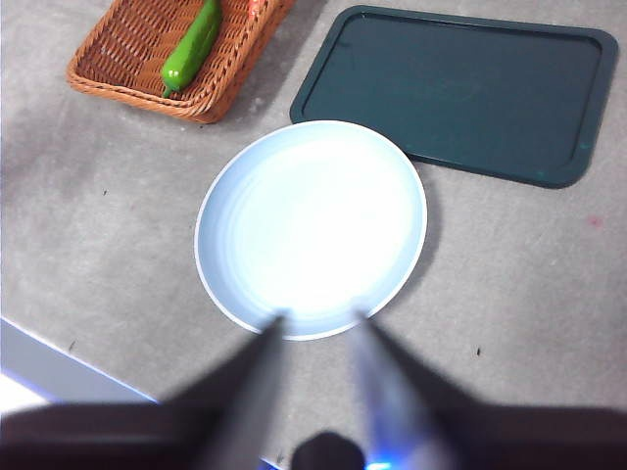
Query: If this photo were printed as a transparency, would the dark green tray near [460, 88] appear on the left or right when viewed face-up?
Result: right
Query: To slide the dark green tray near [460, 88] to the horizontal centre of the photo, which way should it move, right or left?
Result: left
